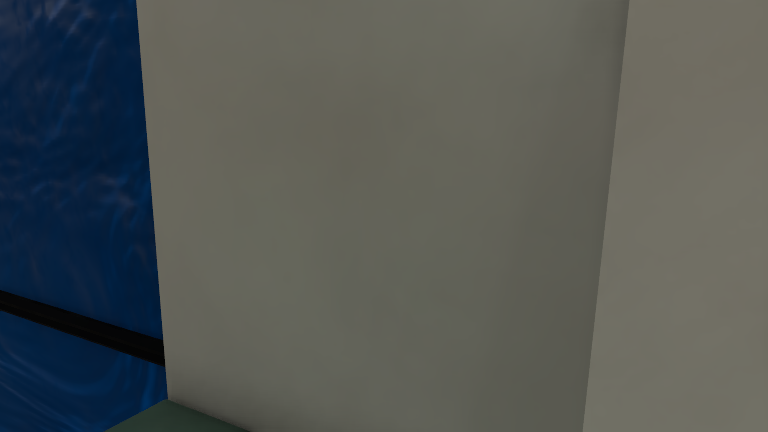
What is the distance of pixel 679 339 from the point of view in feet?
0.49

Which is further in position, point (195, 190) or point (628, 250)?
point (195, 190)

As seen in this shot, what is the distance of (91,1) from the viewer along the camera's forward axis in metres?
0.46

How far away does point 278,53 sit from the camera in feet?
1.01

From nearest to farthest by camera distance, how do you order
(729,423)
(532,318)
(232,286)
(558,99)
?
(729,423) < (558,99) < (532,318) < (232,286)

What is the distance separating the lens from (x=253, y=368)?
36.0 centimetres

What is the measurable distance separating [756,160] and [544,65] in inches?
4.12

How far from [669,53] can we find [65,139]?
555 millimetres

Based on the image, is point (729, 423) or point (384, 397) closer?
point (729, 423)

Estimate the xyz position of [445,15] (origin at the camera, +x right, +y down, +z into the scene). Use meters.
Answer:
(0.031, -0.100, 0.252)

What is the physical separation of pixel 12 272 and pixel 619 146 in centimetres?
72.2

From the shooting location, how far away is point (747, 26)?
6.24 inches

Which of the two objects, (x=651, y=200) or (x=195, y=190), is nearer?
(x=651, y=200)

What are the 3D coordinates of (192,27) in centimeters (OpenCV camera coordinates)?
(-12.9, -12.7, 34.1)

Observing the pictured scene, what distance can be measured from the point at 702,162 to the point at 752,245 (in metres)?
0.03

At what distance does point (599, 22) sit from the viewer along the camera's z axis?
0.22 m

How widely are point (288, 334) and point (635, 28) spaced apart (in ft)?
0.87

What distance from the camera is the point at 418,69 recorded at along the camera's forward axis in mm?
264

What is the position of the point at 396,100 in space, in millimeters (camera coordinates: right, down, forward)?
(7, -62, 273)

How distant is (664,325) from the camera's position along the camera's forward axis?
153 mm

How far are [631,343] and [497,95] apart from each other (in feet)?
0.44

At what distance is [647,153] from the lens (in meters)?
0.17

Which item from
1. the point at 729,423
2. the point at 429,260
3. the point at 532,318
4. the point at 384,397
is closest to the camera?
the point at 729,423
